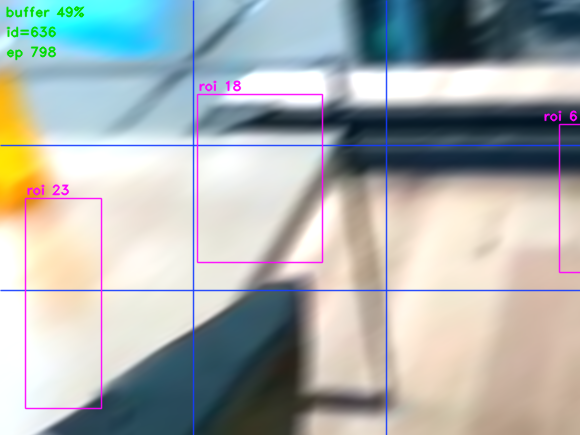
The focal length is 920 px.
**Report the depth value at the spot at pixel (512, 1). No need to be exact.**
Approx. 2614 mm

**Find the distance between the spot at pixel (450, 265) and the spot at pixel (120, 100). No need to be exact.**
Approx. 2764 mm

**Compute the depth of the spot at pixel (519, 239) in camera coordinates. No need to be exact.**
Approx. 544 mm

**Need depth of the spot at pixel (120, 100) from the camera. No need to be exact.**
Approx. 3192 mm

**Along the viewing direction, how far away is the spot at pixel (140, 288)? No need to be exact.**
Approx. 308 mm

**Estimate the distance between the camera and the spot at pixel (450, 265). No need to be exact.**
Approx. 538 mm

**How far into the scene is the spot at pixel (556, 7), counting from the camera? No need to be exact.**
Approx. 2647 mm

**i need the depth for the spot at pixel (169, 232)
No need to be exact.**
Approx. 336 mm

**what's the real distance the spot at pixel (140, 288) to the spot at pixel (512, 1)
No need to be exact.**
Approx. 2498 mm

